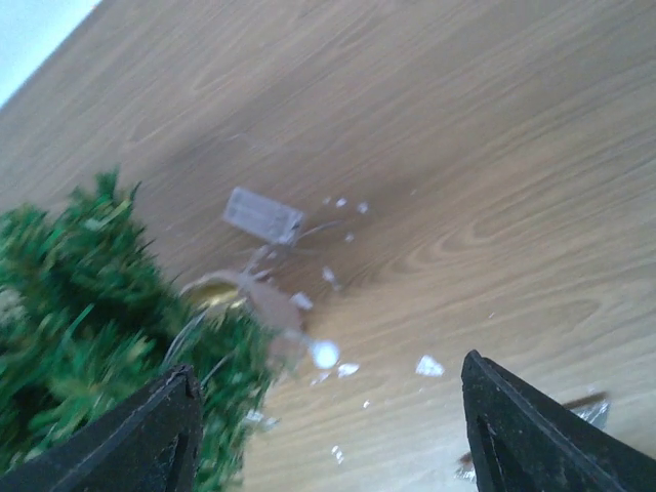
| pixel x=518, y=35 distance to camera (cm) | 29.3 |
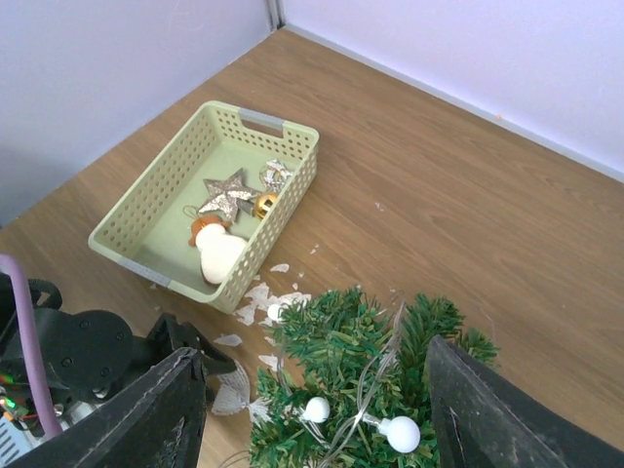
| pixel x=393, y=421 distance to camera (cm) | 18.1 |
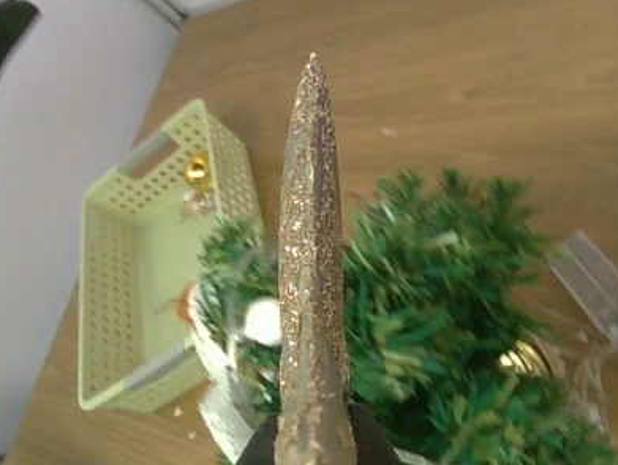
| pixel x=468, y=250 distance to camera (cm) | 23.4 |
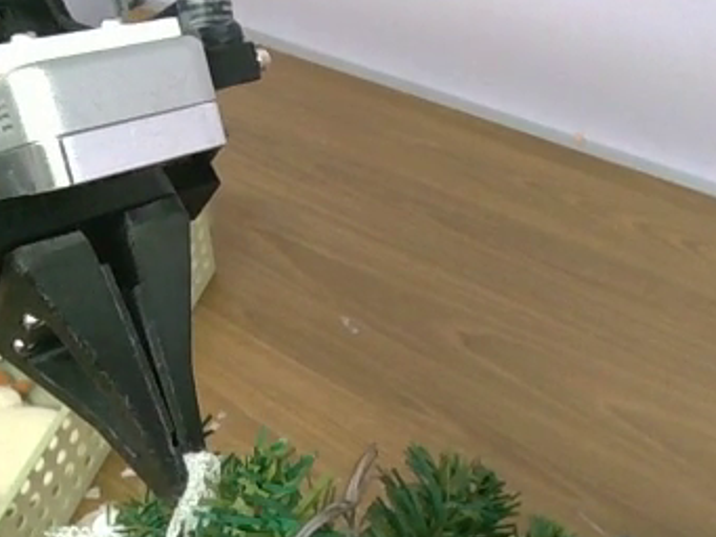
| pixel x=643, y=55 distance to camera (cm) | 66.4 |
